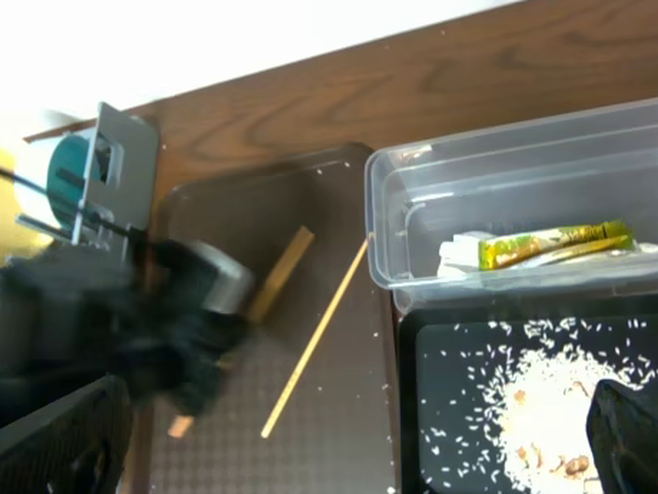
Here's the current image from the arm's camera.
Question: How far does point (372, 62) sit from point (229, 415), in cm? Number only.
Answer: 45.8

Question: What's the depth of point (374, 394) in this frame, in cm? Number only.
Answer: 45.3

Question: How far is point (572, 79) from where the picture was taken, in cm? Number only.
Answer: 49.3

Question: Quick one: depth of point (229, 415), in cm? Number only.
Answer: 49.9

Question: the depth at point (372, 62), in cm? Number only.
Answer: 59.5

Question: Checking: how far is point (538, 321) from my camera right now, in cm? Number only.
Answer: 42.2

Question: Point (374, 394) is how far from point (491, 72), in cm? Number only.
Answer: 38.5

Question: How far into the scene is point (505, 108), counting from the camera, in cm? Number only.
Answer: 50.8

